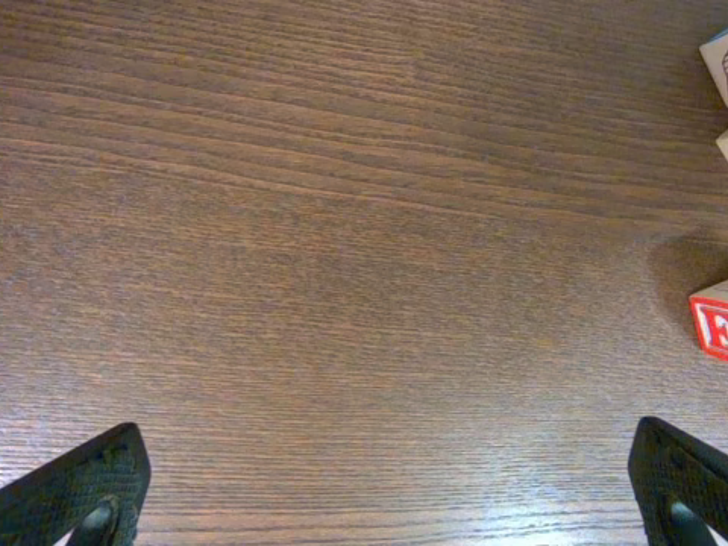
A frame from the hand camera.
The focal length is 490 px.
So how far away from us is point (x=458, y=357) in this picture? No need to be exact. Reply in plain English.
21 centimetres.
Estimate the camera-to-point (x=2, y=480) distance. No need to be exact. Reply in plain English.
About 20 centimetres.
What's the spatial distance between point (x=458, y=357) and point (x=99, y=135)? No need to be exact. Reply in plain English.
Best guess: 17 centimetres.
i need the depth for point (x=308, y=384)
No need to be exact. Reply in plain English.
Somewhere near 21 centimetres.
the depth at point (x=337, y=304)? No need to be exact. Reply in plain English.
Somewhere near 21 centimetres.
